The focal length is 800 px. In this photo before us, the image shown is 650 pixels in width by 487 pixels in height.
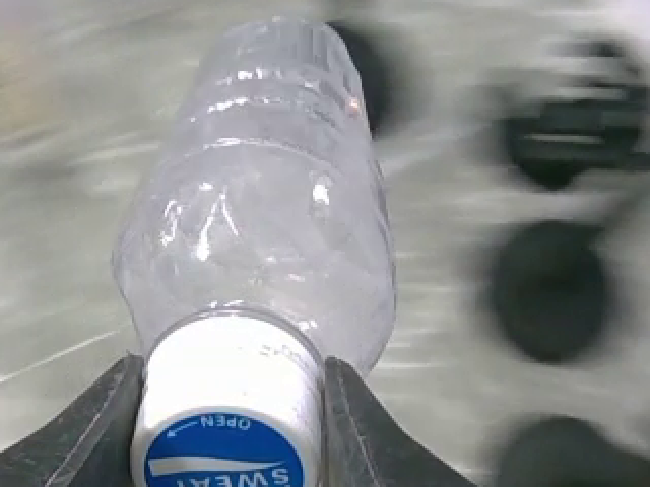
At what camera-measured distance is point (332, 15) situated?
2.227 feet

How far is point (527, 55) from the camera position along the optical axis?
66.9 cm

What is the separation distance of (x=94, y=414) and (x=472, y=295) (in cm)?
50.0

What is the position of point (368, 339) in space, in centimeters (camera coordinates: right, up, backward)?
(0.9, -2.1, -17.5)

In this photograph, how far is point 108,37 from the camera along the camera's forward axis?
666 millimetres

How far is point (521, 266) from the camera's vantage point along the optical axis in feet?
1.91

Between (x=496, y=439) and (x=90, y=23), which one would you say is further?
(x=90, y=23)

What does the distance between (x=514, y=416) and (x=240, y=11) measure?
15.53 inches

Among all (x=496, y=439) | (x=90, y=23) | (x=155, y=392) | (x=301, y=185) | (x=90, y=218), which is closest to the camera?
(x=155, y=392)

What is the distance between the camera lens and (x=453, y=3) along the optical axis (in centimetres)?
68.7

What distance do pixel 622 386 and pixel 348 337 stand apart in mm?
454

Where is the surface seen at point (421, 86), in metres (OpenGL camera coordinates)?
(0.076, 0.126, -0.655)

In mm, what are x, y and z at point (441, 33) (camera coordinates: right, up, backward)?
(95, 173, -675)

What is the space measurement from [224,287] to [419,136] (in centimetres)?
49.4

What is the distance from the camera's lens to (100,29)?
668 millimetres

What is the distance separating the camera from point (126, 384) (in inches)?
4.83

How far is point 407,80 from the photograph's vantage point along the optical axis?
2.155ft

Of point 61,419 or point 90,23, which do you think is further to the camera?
point 90,23

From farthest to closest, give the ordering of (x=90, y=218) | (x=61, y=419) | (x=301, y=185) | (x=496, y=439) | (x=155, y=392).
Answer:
(x=90, y=218) > (x=496, y=439) > (x=301, y=185) > (x=155, y=392) > (x=61, y=419)

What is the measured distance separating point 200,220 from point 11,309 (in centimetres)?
45.9

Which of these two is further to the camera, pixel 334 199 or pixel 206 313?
pixel 334 199

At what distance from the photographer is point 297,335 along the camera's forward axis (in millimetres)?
142

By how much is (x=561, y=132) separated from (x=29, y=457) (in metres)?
0.40
